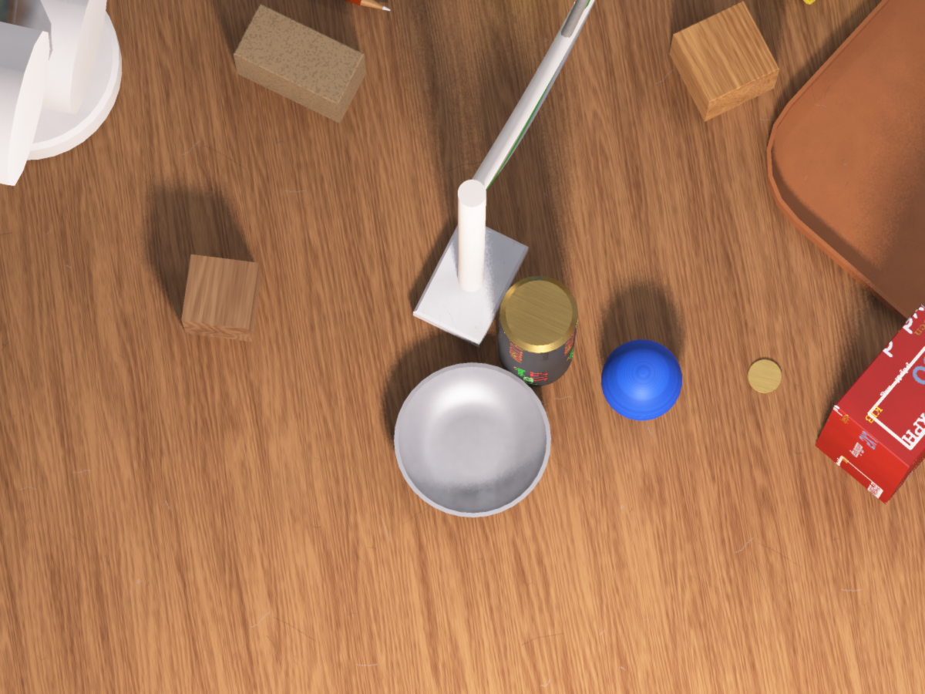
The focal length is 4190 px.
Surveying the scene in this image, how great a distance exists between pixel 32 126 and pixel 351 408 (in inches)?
14.20

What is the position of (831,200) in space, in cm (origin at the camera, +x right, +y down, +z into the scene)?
(26.2, -10.4, 297.0)

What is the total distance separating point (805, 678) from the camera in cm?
290.8

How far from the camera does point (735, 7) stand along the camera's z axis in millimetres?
2942

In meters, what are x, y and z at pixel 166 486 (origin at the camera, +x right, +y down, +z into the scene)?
(-0.207, 0.098, 2.933)

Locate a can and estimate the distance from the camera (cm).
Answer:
(537, 330), 281.8 cm

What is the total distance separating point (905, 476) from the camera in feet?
9.37

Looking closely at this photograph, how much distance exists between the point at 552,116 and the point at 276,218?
0.21 m

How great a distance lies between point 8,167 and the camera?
265.0 cm

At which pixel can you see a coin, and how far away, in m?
(765, 376), 2.946 m

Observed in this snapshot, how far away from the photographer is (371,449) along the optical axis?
2.94 metres

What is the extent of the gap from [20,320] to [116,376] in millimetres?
79

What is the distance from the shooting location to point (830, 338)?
295.4 cm

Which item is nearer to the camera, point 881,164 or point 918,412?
point 918,412

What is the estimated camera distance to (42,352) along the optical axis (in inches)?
116.20

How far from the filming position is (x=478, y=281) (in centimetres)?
291.9

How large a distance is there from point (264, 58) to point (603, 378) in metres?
0.33

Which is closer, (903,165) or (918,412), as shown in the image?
(918,412)
